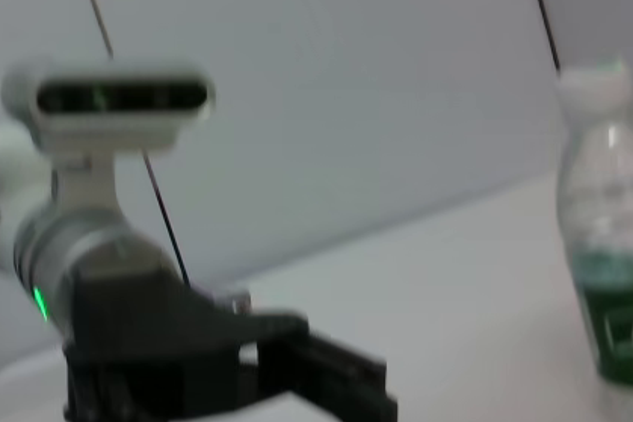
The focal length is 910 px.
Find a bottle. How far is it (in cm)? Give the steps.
Location: (614, 180)
Endpoints: (613, 65), (613, 419)
Apparent span = 419 − 65 = 354 px
Actual span ≈ 17.3 cm
Distance = focal length × actual span ÷ apparent span = 910 × 17.3 ÷ 354 = 44.5 cm
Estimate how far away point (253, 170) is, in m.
0.872
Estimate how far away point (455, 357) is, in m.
0.580
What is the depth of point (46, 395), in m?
0.737
